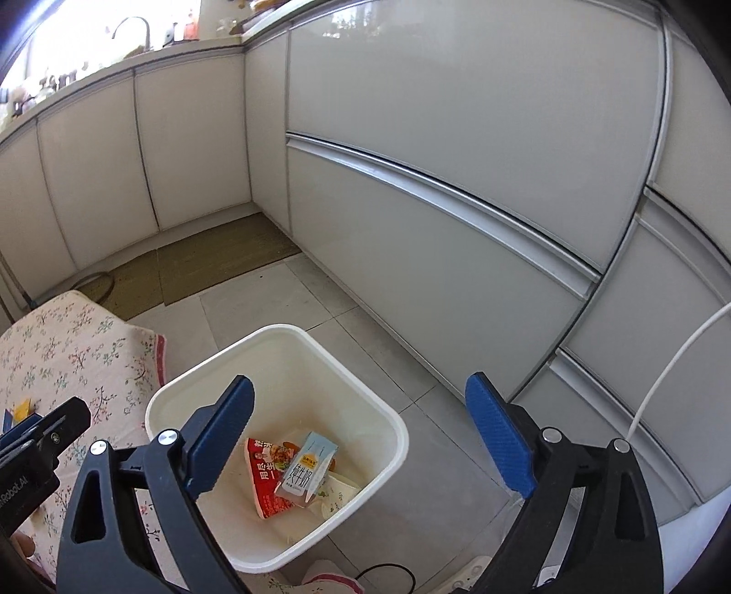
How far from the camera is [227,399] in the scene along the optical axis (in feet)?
0.286

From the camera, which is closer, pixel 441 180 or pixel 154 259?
pixel 441 180

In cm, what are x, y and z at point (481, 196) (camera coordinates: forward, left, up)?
(30.3, -14.7, 12.8)

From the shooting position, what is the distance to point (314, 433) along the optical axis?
0.394 metres

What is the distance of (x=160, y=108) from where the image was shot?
1.934 ft

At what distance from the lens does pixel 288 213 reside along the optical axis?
787mm

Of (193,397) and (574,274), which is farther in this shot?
(193,397)

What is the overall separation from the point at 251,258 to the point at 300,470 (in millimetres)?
718

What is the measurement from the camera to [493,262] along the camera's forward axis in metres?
0.327

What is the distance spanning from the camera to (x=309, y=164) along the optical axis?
0.592 metres

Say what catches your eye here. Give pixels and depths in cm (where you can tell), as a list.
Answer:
- red wrapper (267, 480): 37.6 cm
- power strip (466, 580)
- light blue milk carton (306, 471): 36.4 cm
- white cable (659, 379)

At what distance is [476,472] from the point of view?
439 millimetres

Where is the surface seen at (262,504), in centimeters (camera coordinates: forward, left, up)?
(34.7, 15.7, -32.5)

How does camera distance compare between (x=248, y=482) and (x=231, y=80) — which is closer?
(x=248, y=482)

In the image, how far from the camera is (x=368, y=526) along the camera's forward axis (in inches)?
14.49

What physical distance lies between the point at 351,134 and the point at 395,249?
22.7cm

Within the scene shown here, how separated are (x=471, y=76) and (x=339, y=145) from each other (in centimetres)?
30.5

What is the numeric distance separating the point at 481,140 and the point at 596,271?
19.6 cm
